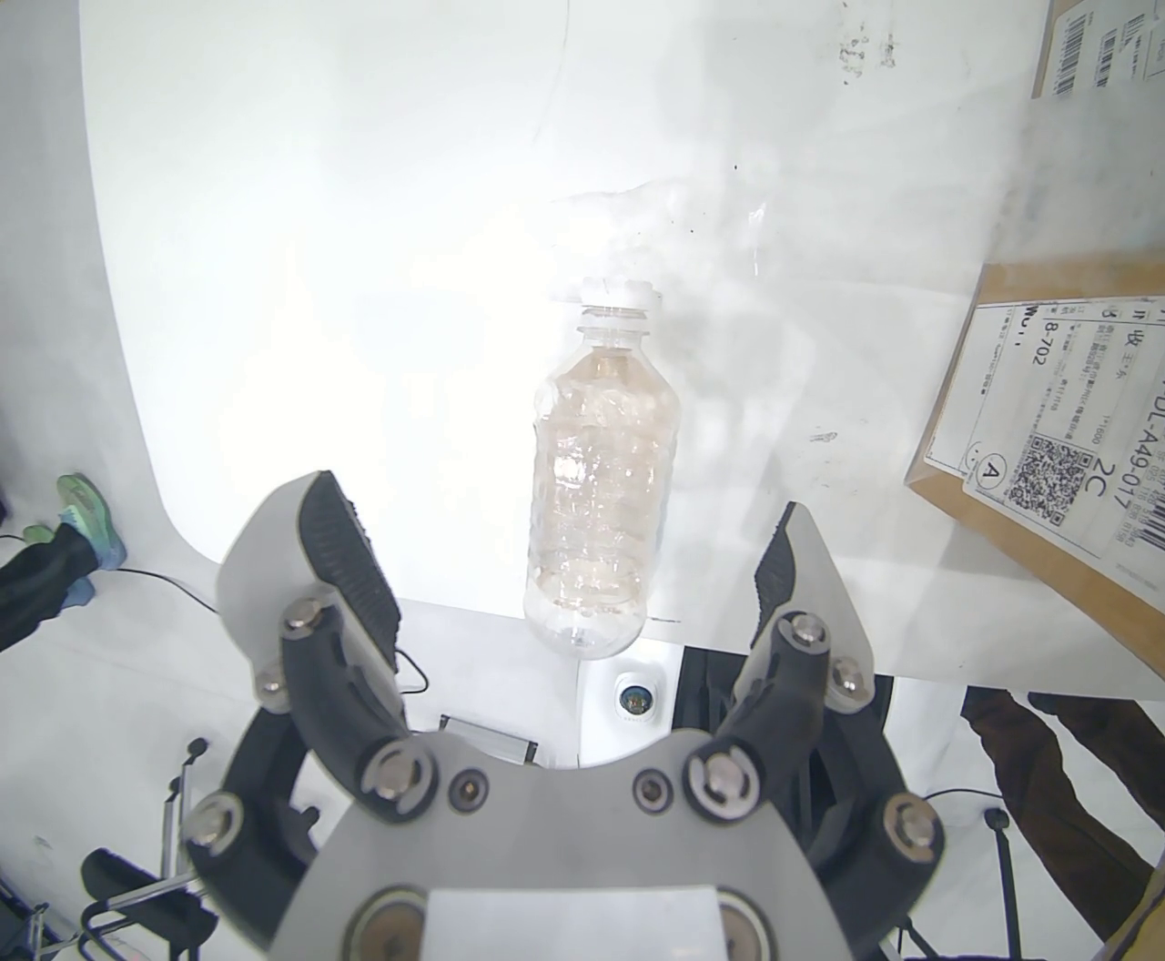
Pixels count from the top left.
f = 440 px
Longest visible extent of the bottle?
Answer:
7.0 in
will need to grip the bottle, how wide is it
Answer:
2.4 in
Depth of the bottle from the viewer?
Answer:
7.1 in
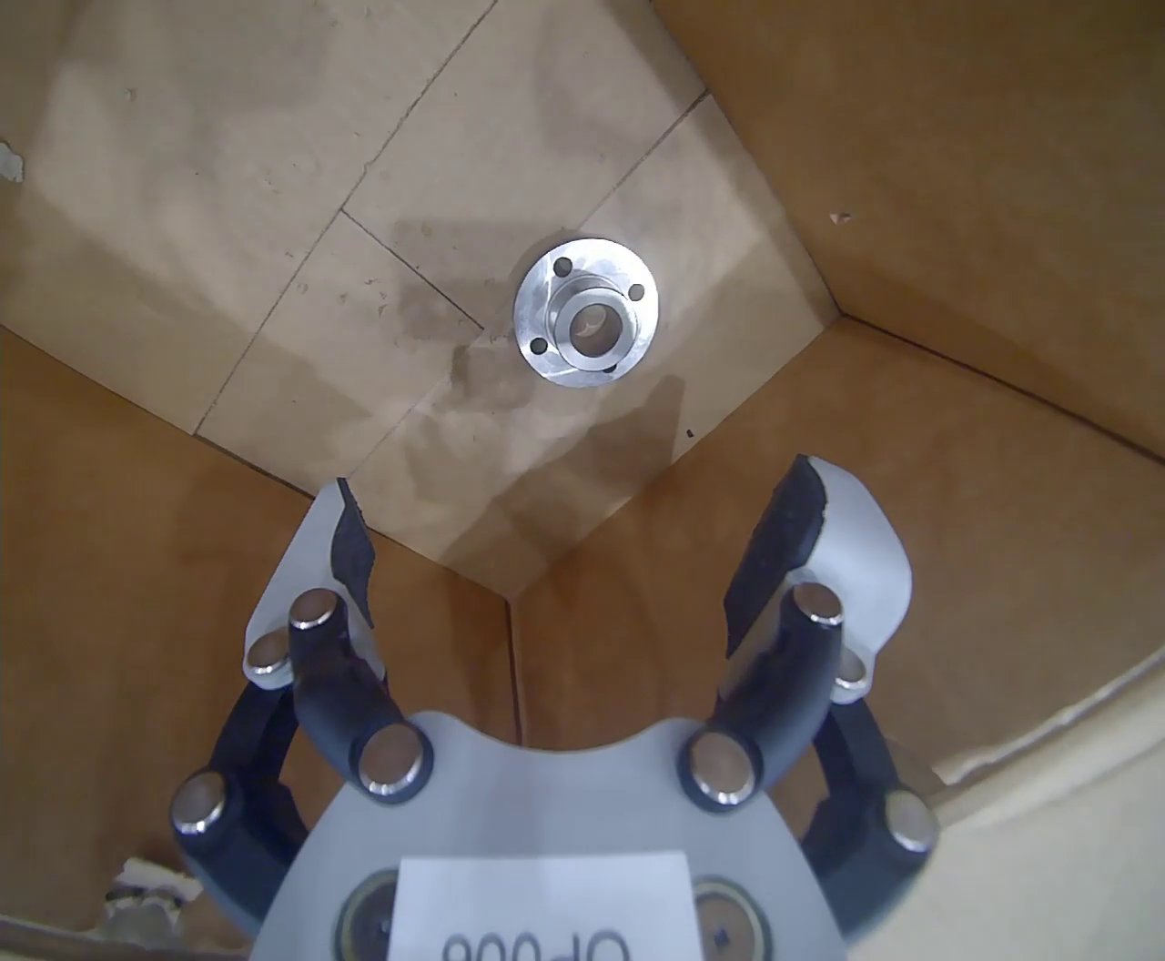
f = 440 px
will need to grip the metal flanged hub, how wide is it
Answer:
2.2 in
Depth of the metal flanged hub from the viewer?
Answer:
6.2 in
